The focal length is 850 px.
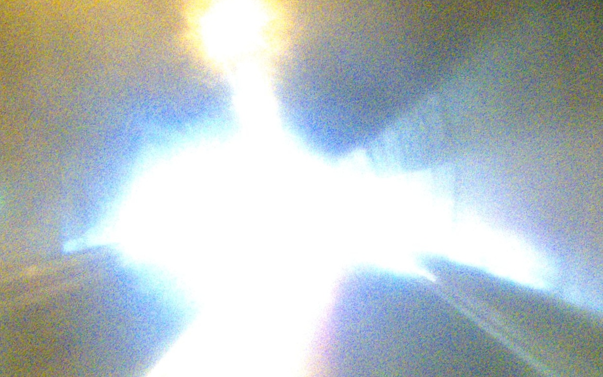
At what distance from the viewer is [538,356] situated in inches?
341

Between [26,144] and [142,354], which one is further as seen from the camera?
[26,144]

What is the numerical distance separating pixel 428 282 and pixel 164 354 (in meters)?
9.54

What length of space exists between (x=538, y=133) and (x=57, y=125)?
12573 millimetres

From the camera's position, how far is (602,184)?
11.4 m

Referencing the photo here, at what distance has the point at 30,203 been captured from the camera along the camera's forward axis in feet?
65.2

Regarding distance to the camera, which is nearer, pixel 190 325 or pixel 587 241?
pixel 190 325

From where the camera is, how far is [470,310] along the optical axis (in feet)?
40.5

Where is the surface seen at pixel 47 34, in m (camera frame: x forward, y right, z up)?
(18.18, -5.29, 3.07)

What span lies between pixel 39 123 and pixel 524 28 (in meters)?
11.4

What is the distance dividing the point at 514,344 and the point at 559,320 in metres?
1.52

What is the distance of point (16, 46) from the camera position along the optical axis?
57.2ft

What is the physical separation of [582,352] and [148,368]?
13.3 feet

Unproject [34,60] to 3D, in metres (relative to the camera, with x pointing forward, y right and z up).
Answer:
(18.08, -5.52, 2.52)

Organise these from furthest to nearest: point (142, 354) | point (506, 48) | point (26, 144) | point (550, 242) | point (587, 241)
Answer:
point (26, 144)
point (506, 48)
point (550, 242)
point (587, 241)
point (142, 354)

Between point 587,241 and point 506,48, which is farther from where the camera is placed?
point 506,48

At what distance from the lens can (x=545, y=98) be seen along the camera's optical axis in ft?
46.0

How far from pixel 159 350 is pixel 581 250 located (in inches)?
257

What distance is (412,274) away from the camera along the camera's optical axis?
19349mm

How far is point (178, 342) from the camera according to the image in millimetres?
9165

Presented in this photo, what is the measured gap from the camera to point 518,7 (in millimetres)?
13697

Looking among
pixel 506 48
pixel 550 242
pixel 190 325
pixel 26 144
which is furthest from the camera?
pixel 26 144

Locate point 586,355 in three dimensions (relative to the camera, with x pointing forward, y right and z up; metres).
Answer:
(7.79, 2.68, -1.49)
